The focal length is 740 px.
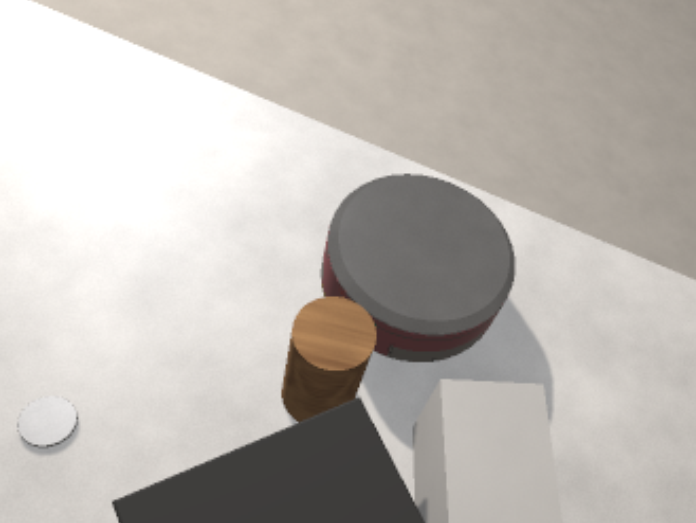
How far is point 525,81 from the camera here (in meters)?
1.560

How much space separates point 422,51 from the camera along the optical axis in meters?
1.557

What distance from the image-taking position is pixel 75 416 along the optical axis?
29.9 cm

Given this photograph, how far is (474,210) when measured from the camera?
340 millimetres

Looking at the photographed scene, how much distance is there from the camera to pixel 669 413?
0.335 metres

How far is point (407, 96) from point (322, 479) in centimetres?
133.5

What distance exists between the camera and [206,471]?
0.204 m

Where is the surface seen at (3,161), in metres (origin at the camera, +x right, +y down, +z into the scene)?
(-0.150, -0.044, 0.361)

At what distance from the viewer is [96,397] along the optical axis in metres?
0.306

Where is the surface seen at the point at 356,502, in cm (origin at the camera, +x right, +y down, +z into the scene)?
(0.3, 6.6, 20.4)

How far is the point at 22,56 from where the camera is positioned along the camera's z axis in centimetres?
39.7
